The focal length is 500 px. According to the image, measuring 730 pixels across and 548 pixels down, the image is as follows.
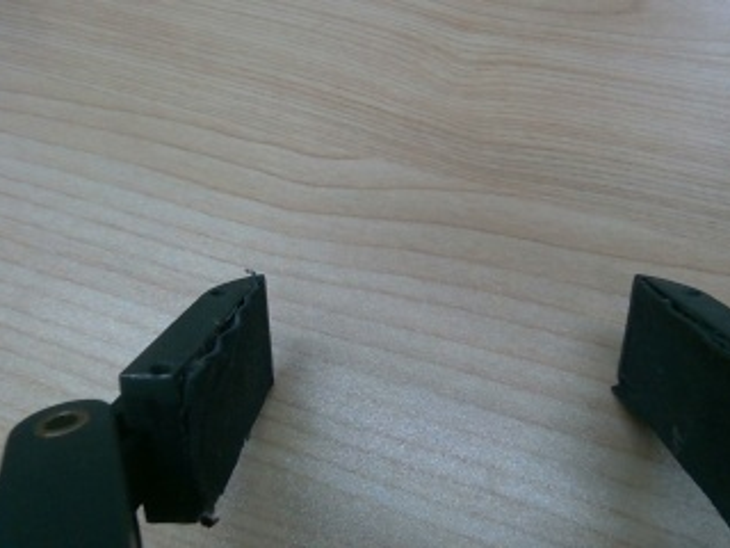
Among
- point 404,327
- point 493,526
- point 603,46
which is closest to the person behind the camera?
point 493,526

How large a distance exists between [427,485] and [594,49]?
14.0cm

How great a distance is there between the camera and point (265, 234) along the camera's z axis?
0.412 feet

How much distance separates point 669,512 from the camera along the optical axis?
0.283 ft

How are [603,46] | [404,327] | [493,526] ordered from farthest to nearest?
[603,46]
[404,327]
[493,526]

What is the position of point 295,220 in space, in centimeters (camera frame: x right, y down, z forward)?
(-1.7, -1.4, 12.7)

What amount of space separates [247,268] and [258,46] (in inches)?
3.32

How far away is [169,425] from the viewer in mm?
62

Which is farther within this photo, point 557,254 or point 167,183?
point 167,183

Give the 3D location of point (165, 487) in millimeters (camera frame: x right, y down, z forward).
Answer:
(-25, 27, 65)

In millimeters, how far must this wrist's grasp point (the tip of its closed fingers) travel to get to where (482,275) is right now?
12

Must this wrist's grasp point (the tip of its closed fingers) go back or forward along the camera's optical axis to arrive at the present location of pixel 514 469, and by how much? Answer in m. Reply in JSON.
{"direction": "back", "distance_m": 0.019}

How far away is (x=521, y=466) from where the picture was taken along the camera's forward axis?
0.304ft

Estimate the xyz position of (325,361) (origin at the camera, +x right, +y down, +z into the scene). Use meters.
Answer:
(-0.008, 0.019, 0.107)

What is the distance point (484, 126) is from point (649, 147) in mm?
45

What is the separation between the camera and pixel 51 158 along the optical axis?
145 millimetres

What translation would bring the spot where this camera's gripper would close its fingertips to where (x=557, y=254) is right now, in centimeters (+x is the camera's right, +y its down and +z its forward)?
(2.9, -1.1, 0.4)

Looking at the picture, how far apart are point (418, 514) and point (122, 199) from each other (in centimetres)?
10.7

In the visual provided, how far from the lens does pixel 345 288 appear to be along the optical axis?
0.116 meters

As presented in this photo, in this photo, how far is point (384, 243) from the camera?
121mm

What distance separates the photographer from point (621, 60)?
0.148m

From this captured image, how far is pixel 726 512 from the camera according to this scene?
0.203 ft

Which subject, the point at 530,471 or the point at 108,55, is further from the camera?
the point at 108,55

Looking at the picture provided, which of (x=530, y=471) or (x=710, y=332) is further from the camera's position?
(x=530, y=471)

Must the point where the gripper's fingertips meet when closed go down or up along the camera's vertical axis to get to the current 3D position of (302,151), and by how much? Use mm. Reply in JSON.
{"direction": "up", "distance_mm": 40}

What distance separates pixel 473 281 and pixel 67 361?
9.2cm

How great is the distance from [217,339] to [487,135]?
0.097 m
